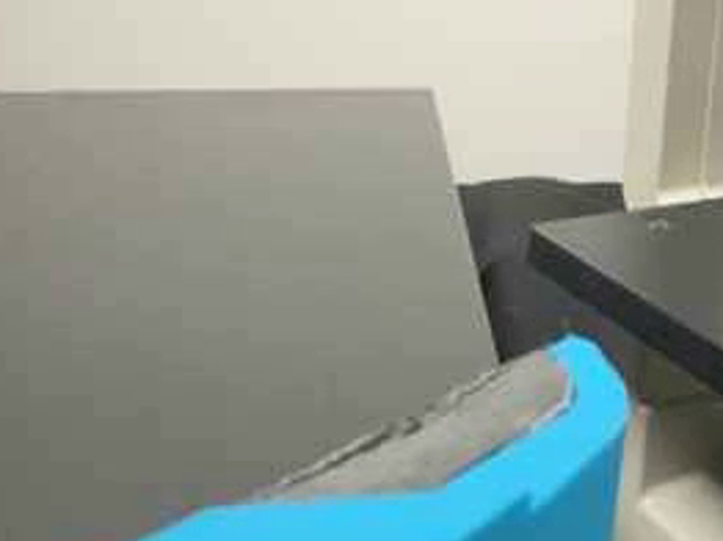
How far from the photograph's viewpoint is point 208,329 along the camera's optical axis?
1.161 feet

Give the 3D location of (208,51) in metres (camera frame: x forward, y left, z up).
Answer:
(1.029, 0.130, 0.188)

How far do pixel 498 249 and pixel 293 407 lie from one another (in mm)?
586

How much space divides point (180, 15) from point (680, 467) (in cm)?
73.6

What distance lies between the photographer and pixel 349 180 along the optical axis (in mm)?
493

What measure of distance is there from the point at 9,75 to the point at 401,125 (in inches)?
22.54

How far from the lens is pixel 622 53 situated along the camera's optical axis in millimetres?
1021

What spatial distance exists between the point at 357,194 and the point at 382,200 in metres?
0.013

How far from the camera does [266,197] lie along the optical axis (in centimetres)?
47.0

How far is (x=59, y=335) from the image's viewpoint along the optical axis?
35.2 centimetres

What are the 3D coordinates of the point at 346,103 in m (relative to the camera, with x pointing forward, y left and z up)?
(0.623, 0.008, 0.087)

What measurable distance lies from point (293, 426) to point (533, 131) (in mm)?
786

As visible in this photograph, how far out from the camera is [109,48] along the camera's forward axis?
1029 millimetres

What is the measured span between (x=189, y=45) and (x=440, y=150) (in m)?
0.546

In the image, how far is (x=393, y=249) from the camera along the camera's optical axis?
16.25 inches

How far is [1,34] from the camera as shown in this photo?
1.028 m

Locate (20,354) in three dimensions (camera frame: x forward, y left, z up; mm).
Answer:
(341, 93, -23)

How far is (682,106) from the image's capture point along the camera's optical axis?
1.329ft
